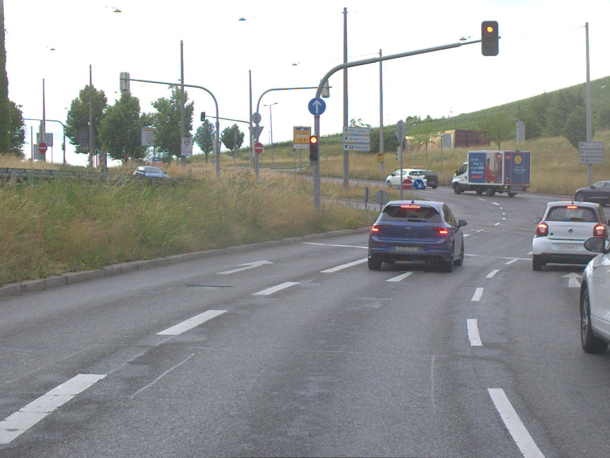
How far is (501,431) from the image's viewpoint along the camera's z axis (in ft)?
28.5

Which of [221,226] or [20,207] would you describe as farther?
[221,226]

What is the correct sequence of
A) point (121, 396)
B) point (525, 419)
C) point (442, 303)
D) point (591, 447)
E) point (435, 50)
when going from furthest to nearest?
point (435, 50), point (442, 303), point (121, 396), point (525, 419), point (591, 447)

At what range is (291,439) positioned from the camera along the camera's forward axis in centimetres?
832

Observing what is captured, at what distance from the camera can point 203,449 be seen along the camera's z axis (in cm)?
796

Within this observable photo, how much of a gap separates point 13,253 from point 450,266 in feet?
34.8

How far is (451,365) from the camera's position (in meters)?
11.8

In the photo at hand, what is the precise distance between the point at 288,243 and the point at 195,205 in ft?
13.6

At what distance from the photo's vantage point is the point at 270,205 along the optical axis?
3573cm

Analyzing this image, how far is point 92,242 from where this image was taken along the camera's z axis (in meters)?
23.1

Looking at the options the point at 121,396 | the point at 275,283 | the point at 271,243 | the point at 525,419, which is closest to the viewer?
the point at 525,419

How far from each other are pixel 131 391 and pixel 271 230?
968 inches

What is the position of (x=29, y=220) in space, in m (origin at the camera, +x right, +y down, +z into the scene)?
(-4.39, -0.14, 20.87)

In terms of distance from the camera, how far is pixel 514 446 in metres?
8.11

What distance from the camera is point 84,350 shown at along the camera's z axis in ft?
40.8

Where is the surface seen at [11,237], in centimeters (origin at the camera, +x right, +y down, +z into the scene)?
(-467, 13, 2084)

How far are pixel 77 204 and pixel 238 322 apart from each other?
1107cm

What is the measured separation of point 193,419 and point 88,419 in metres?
0.70

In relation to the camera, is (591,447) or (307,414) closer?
(591,447)

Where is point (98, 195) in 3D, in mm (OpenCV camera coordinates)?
(-4223, -668, 26699)

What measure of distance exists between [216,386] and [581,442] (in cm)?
335

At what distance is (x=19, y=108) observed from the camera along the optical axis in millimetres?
73462

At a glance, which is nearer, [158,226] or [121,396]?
[121,396]
